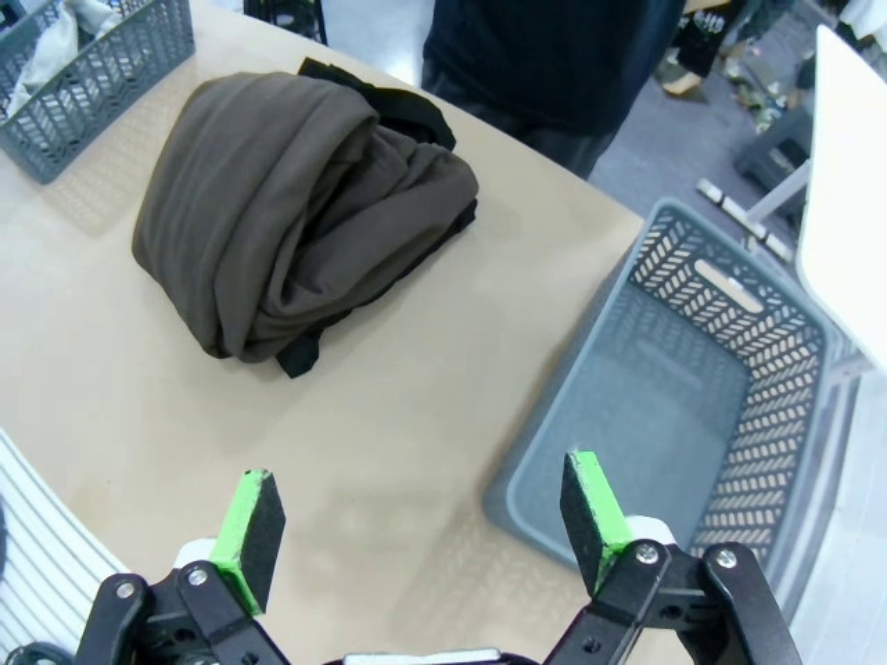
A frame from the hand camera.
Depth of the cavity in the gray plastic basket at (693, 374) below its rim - 0.123 metres
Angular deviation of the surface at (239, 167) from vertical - 64°
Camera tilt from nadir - 22°
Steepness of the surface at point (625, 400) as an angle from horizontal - 1°
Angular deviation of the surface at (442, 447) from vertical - 90°
